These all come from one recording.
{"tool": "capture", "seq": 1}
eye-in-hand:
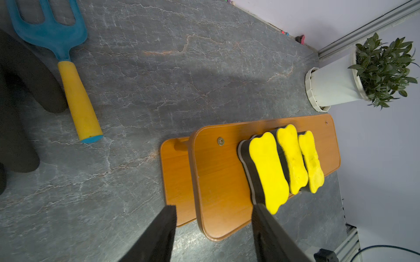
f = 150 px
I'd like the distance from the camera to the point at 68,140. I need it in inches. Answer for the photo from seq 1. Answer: It's roughly 7.6 in from the lens.
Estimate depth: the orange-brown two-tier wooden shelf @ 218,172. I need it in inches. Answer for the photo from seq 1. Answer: Looks like 5.4 in.
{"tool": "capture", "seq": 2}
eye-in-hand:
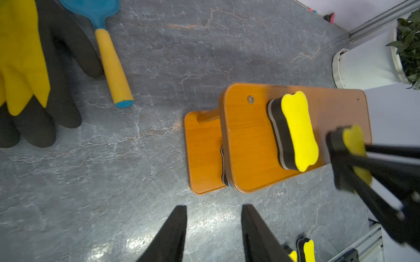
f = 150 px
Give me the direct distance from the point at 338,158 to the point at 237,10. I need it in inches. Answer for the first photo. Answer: I get 16.2 in.
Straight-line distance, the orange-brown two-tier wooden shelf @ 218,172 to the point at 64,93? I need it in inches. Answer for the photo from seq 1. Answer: It's about 8.8 in.
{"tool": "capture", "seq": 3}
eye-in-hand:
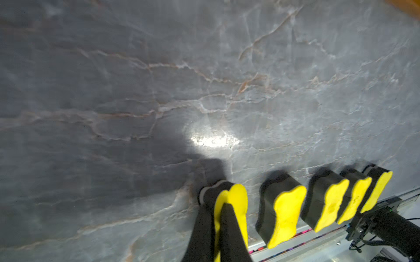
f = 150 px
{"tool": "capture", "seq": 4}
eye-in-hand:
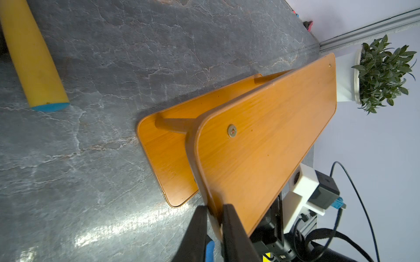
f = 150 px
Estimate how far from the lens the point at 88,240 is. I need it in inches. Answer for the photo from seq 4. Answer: The camera is 6.5 in from the point at 88,240.
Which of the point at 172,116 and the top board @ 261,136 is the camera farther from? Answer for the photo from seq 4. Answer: The farther one is the point at 172,116.
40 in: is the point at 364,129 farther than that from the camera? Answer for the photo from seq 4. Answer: No.
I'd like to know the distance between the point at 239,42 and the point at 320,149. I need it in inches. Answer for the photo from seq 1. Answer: My estimate is 12.0 in.
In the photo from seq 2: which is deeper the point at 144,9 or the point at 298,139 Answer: The point at 144,9.
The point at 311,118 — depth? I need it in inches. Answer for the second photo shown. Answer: It's roughly 7.1 in from the lens.
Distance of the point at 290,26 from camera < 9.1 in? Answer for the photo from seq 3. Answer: Yes.
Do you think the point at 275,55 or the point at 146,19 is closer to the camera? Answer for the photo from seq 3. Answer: The point at 146,19, I think.
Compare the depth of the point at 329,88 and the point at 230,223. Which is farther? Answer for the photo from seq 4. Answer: The point at 329,88 is farther.
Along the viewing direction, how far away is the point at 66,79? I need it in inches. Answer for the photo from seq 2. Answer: 6.9 in, roughly.
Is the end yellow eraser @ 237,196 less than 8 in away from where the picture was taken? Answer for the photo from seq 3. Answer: Yes.
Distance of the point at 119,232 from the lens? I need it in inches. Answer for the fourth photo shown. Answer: It's about 7.2 in away.
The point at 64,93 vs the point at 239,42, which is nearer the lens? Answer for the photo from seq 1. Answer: The nearer one is the point at 64,93.
